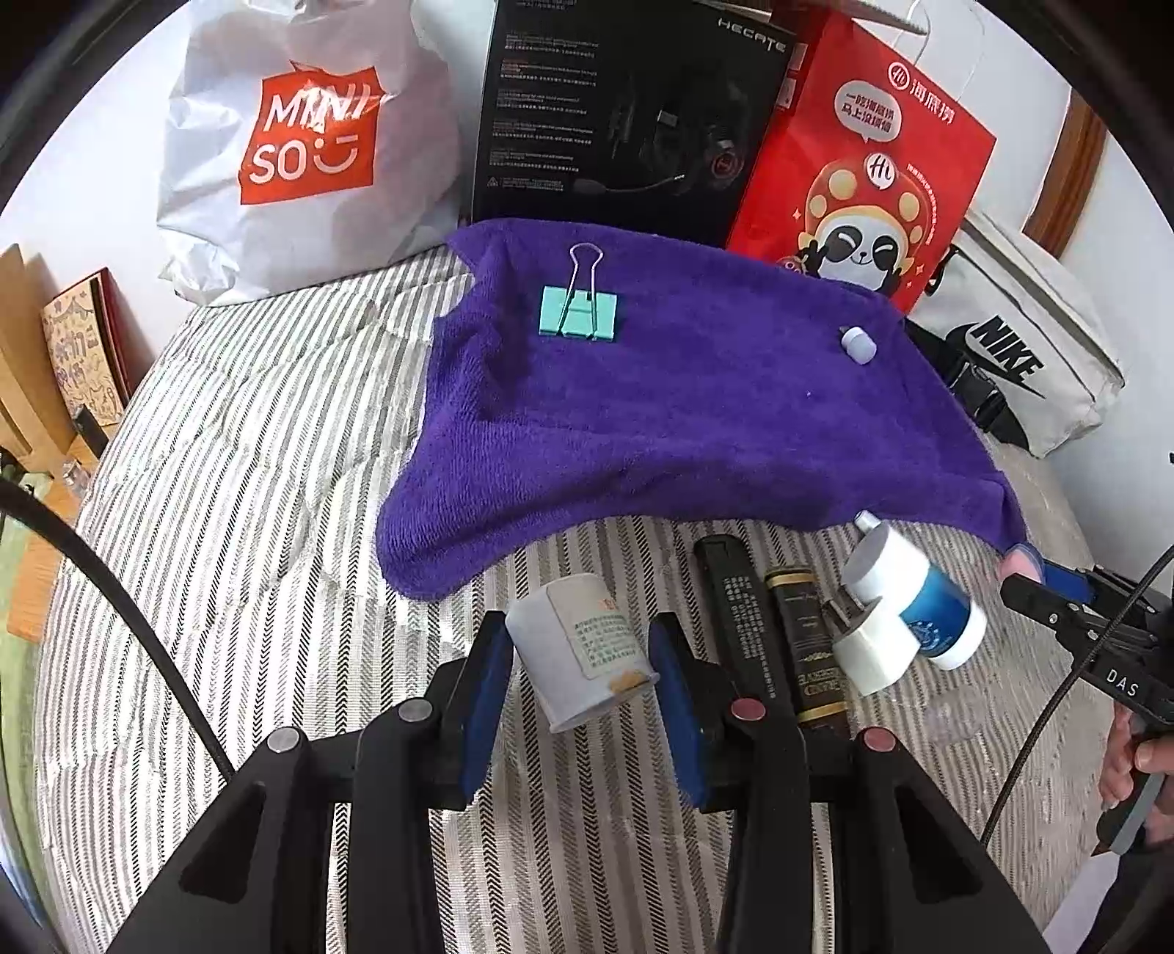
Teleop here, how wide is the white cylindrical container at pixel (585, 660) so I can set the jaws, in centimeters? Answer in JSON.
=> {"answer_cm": 2.7}
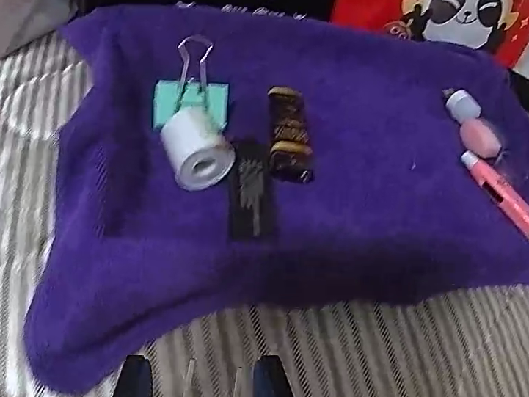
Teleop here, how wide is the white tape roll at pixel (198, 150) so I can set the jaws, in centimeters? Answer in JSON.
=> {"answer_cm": 2.9}
